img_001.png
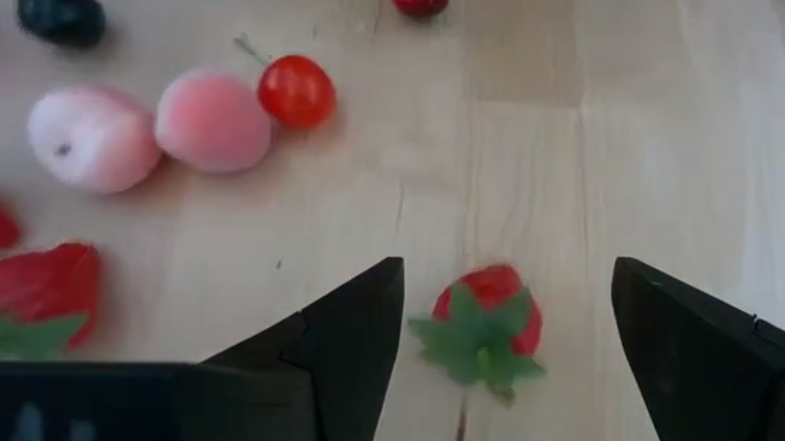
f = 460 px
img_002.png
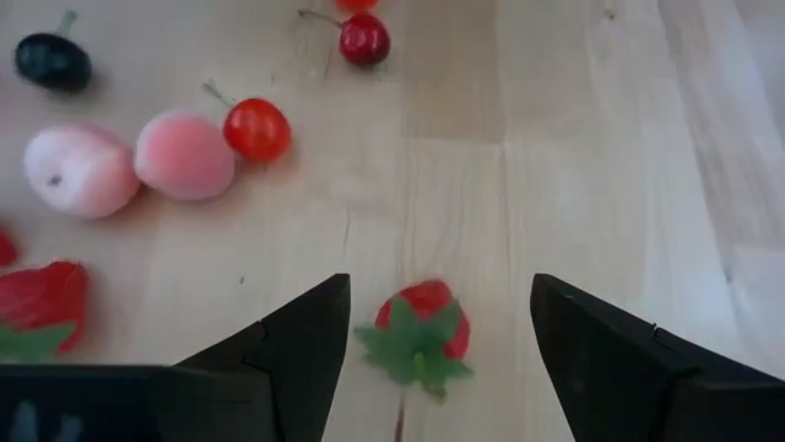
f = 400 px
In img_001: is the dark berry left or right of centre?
Left.
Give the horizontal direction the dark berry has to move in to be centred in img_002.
Right.
